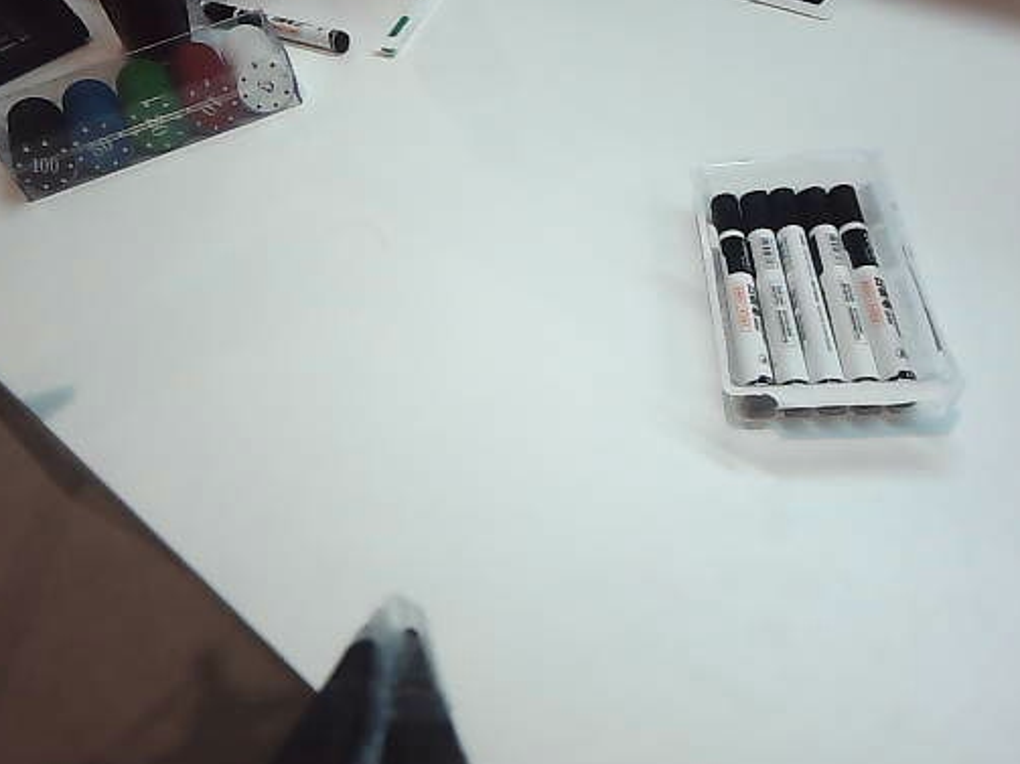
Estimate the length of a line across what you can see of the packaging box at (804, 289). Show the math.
Physical span ≈ 10.1 cm
Edges: (710, 305), (916, 271)
Span in pixels = √((916 − 710)² + (305 − 271)²) = 209 px
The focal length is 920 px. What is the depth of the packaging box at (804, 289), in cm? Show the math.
Distance from the camera = focal length × physical span / span in pixels = 920 × 10.1 / 209 = 44.5 cm
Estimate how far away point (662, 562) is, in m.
0.400
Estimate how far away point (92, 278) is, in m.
0.581
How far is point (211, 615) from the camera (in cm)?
42.6
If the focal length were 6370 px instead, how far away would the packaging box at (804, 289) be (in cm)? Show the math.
Distance from the camera = focal length × physical span / span in pixels = 6370 × 10.1 / 209 = 307.8 cm
